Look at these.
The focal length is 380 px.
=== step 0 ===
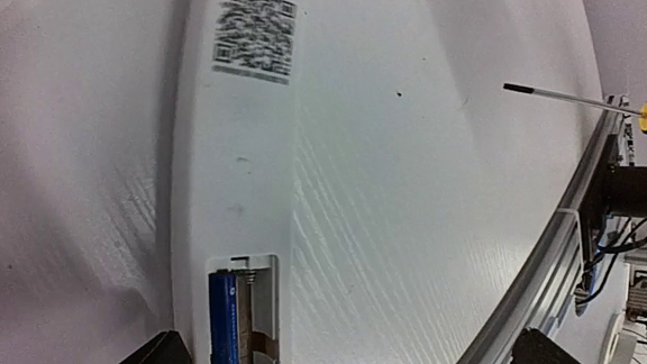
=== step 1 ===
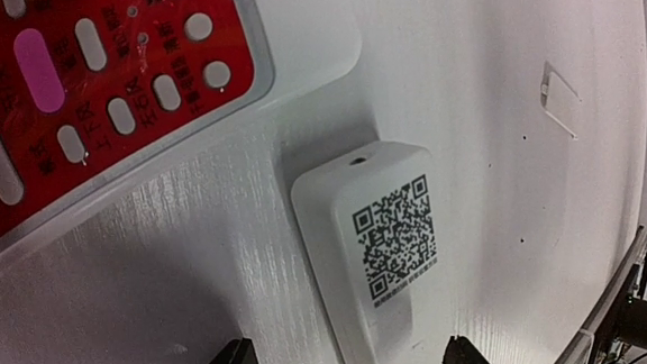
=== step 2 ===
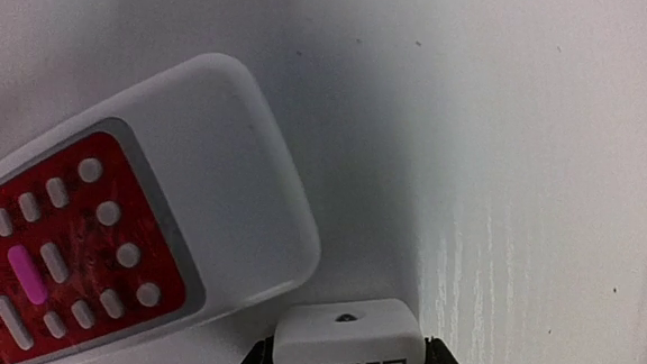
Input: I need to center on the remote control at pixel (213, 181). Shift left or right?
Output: Left!
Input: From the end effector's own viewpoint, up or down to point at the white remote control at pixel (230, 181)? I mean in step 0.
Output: Up, in its own frame.
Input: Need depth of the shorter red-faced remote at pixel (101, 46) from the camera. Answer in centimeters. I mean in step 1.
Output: It's about 5 cm away.
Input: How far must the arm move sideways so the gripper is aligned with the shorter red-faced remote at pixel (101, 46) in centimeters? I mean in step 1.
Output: I'd say 4 cm to the left.
